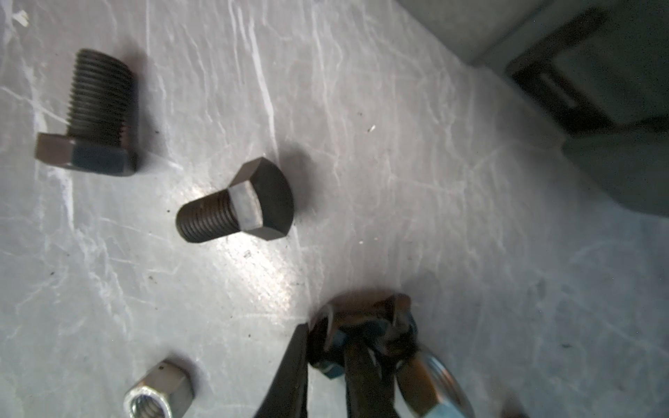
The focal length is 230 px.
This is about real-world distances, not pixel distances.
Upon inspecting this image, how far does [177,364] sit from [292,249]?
0.258ft

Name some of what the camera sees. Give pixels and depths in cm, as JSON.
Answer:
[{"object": "black hex nut", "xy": [364, 317], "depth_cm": 8.3}]

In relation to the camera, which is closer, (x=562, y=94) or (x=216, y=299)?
(x=562, y=94)

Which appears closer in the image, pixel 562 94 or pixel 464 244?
pixel 562 94

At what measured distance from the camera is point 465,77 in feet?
0.27

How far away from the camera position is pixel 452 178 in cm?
8.6

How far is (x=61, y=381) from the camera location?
12.1 centimetres

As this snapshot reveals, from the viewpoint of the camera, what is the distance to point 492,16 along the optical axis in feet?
0.18

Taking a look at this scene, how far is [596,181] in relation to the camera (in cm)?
7.6

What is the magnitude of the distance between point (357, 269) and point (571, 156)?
0.08m

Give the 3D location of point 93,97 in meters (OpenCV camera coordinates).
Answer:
(-0.082, -0.035, 0.083)

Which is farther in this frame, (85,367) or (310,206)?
(85,367)

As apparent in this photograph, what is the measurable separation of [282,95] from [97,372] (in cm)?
15.5

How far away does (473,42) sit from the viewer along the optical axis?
66 millimetres

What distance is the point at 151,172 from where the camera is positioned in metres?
0.10

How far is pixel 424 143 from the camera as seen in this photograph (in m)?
0.09

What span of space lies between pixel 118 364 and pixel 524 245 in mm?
186

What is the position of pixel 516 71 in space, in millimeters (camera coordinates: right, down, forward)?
(49, -32, 61)
